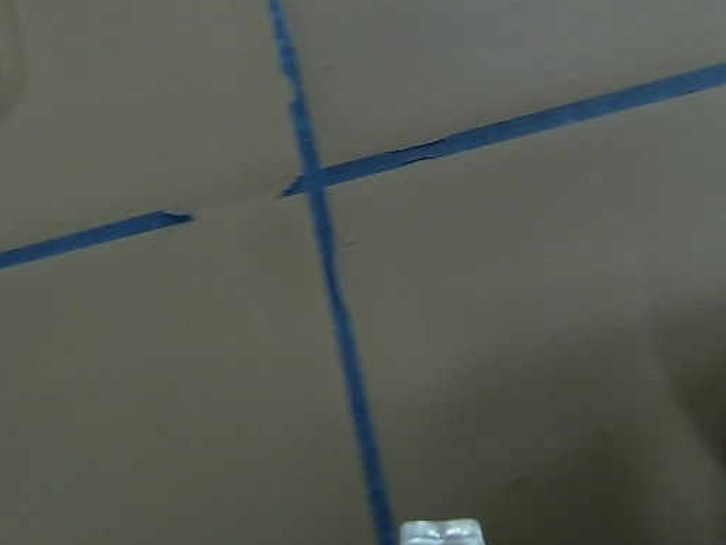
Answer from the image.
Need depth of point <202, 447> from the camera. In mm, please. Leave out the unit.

386

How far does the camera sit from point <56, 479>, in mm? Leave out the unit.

420

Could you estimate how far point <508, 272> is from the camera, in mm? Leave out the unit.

331

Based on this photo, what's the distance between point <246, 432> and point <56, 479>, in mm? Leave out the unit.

137

